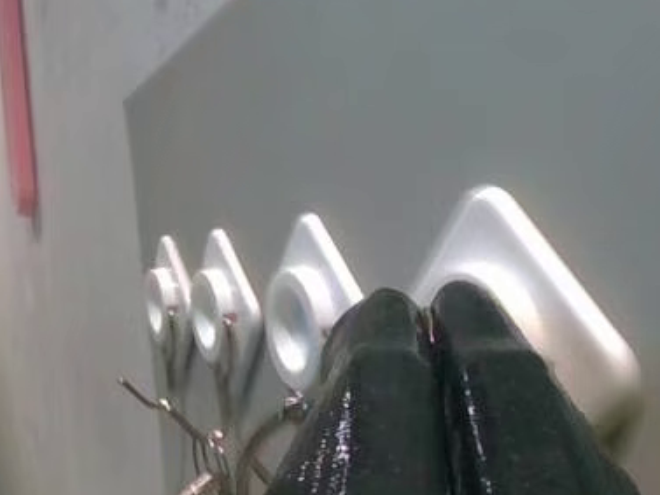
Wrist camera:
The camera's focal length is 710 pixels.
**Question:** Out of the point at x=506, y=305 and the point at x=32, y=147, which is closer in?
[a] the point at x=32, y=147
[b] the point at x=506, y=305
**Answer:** b

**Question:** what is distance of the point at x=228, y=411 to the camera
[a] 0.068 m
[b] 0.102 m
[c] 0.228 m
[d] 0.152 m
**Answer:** c

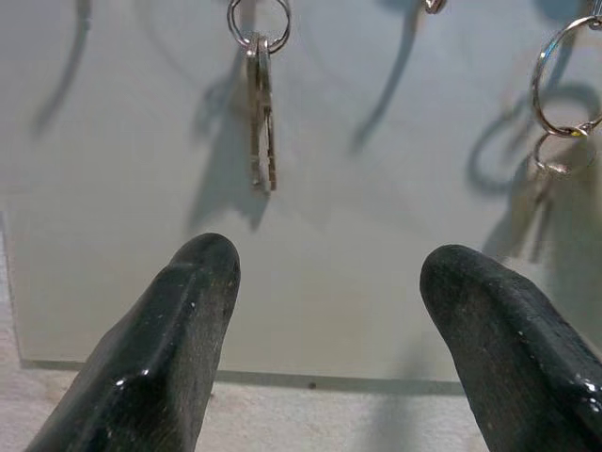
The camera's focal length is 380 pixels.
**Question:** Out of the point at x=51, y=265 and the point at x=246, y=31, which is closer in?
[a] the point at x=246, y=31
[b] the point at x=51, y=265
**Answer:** a

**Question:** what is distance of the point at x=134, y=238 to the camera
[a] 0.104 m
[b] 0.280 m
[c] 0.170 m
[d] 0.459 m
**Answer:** c

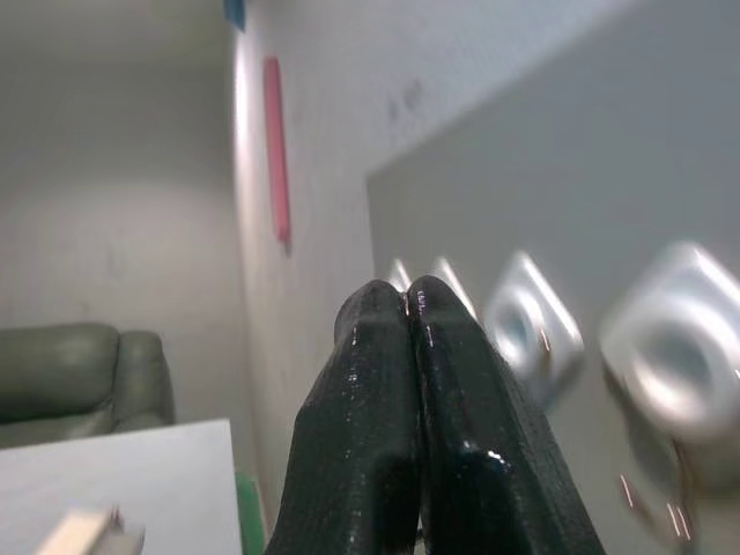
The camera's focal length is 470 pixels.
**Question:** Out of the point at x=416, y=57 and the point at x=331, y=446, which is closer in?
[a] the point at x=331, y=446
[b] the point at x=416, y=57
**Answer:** a

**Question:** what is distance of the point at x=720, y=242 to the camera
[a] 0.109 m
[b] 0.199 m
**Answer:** a

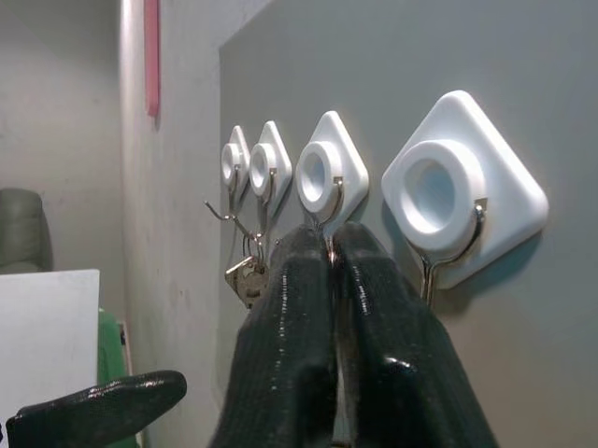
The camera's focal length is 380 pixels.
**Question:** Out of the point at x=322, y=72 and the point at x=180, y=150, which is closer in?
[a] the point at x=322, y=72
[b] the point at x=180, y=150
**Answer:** a

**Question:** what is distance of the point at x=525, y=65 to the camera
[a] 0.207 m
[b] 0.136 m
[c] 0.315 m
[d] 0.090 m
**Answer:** d

